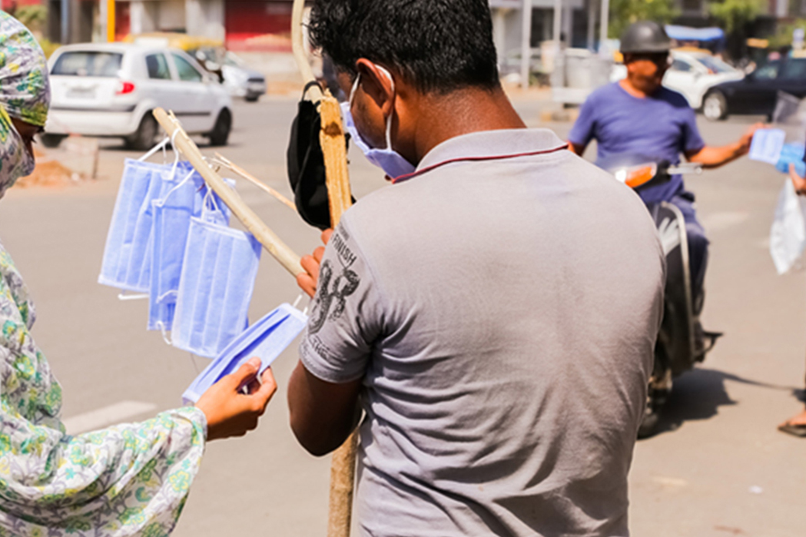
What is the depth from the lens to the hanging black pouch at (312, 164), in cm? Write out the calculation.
Opposite edges: (309, 81), (317, 228)
Real size across the line of sight ≈ 28.6 cm
Size in the image = √((317 - 309)² + (228 - 81)²) = 147 px
Focal length ≈ 1210 px
Depth = focal length × real size / size in the image = 1210 × 28.6 / 147 = 235.4 cm
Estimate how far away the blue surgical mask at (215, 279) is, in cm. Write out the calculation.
Opposite edges: (228, 226), (204, 357)
Real size across the line of sight ≈ 29.0 cm
Size in the image = √((228 - 204)² + (357 - 226)²) = 133 px
Depth = focal length × real size / size in the image = 1210 × 29.0 / 133 = 263.8 cm
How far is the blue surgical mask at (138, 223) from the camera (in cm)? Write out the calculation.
Opposite edges: (164, 164), (135, 291)
Real size across the line of sight ≈ 30.0 cm
Size in the image = √((164 - 135)² + (291 - 164)²) = 130 px
Depth = focal length × real size / size in the image = 1210 × 30.0 / 130 = 279.2 cm
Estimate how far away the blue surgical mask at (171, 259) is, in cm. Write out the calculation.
Opposite edges: (218, 199), (148, 327)
Real size across the line of sight ≈ 33.1 cm
Size in the image = √((218 - 148)² + (327 - 199)²) = 146 px
Depth = focal length × real size / size in the image = 1210 × 33.1 / 146 = 274.3 cm
